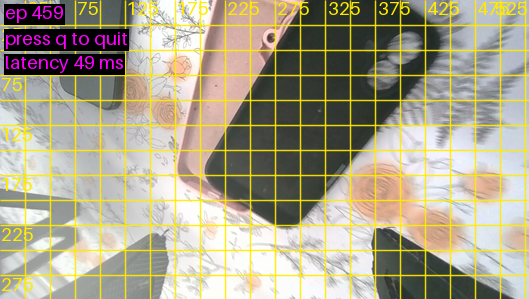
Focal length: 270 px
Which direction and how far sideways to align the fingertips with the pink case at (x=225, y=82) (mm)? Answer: 34 mm to the left
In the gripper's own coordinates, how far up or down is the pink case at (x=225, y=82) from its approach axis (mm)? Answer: 34 mm up
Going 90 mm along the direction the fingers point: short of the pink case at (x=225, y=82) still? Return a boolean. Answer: True
